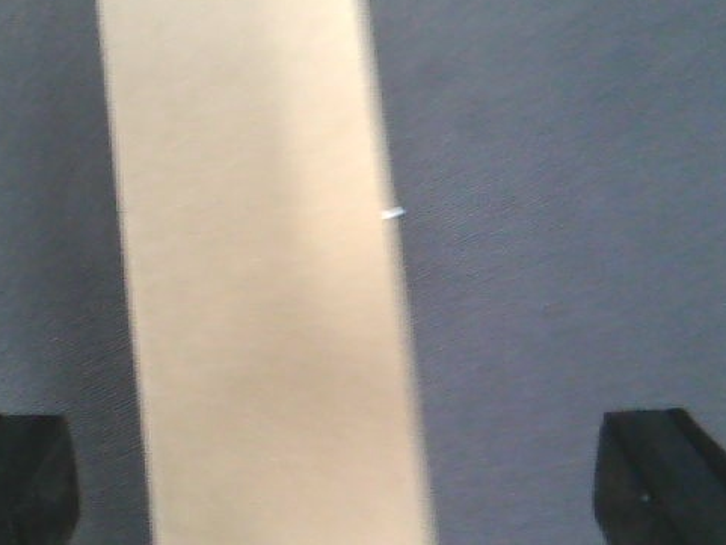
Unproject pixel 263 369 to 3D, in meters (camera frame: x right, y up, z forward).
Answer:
(-0.022, -0.022, 0.167)

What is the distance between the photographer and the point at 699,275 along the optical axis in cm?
31.3

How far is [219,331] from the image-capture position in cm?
16.9

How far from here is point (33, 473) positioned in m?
0.096

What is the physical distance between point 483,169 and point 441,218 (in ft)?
0.086

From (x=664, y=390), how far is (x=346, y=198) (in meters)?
0.198

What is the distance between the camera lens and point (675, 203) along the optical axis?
0.312 meters

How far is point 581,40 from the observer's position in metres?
0.310

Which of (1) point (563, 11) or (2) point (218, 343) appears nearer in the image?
(2) point (218, 343)

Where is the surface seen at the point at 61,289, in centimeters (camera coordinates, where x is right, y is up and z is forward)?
(-11.9, -0.7, 29.2)

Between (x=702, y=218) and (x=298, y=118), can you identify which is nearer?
(x=298, y=118)

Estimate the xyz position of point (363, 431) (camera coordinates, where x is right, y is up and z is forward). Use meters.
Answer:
(0.000, -0.035, 0.167)

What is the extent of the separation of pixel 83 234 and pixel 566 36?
0.212 m

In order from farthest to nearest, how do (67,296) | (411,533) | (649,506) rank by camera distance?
1. (67,296)
2. (411,533)
3. (649,506)

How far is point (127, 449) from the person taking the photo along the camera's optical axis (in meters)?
0.290

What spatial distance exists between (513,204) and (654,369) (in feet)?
0.285

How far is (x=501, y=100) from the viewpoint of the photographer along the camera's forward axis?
0.307m

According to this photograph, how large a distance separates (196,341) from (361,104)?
2.64 inches

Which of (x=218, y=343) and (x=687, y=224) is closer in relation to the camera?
(x=218, y=343)

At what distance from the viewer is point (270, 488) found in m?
0.166

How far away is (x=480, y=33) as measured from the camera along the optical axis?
30.7 centimetres

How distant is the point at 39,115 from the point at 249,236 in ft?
0.557

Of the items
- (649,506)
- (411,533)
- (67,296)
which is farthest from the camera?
(67,296)
